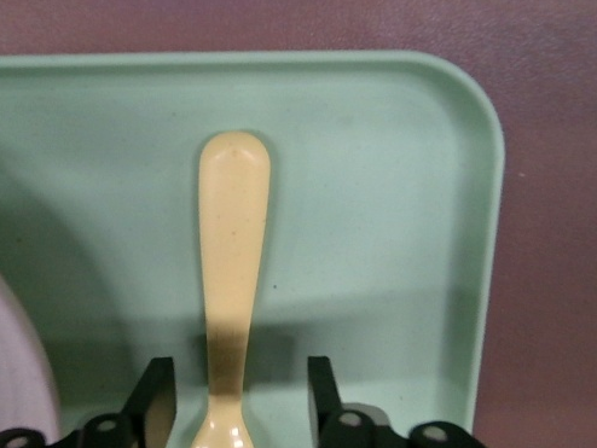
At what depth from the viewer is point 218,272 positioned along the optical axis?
0.482 feet

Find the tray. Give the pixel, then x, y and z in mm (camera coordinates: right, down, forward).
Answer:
(389, 160), at (29, -21, 151)

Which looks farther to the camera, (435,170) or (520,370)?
(520,370)

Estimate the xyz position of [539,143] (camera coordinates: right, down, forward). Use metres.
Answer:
(0.080, -0.027, 0.159)

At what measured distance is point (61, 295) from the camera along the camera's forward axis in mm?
154

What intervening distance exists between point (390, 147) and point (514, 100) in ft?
0.14

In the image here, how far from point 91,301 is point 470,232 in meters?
0.13

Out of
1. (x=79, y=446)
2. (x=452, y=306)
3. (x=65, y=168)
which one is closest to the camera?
(x=79, y=446)

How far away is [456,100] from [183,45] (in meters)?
0.09

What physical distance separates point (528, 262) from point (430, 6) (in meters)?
0.10

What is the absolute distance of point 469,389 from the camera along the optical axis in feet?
0.56

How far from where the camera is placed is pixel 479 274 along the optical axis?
159 mm

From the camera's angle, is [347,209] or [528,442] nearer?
[347,209]

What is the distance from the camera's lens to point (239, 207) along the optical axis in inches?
5.58

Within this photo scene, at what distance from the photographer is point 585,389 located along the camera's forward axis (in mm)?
189

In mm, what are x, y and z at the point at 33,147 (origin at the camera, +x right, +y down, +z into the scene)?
(-82, -24, 139)

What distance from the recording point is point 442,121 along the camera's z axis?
0.15 m

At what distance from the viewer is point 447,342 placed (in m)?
0.17
